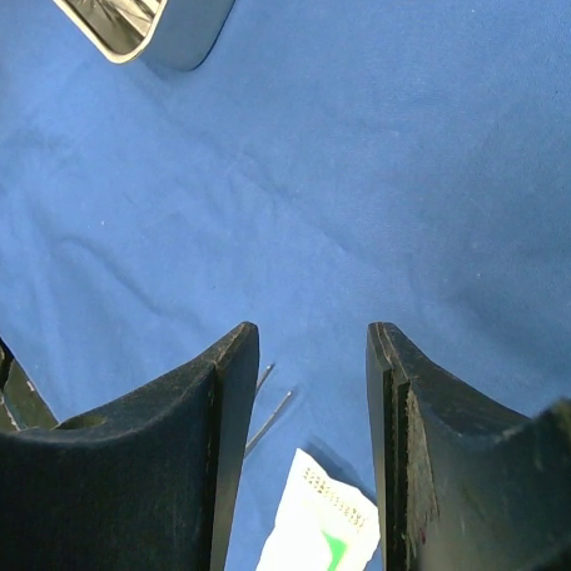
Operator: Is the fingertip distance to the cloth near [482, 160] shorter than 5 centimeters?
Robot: nope
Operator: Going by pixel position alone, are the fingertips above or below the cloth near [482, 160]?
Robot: below
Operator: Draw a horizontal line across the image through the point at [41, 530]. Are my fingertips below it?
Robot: nope
